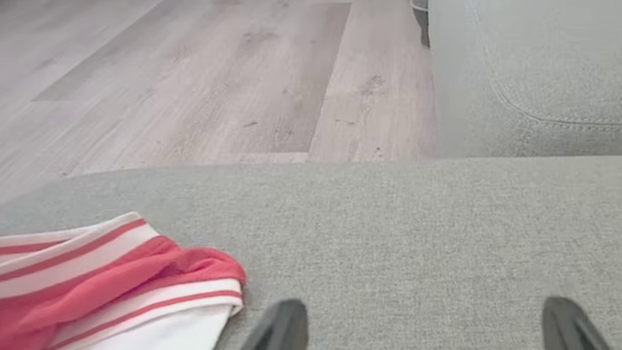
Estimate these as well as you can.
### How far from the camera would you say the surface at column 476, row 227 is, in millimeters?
I'd say 295 millimeters.

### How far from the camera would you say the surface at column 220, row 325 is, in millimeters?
I'd say 245 millimeters.

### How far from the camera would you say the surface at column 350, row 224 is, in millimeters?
I'd say 314 millimeters.

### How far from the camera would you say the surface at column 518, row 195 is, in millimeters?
I'd say 325 millimeters.

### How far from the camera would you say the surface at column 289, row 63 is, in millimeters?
I'd say 1760 millimeters.

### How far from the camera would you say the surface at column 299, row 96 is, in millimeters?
I'd say 1538 millimeters.

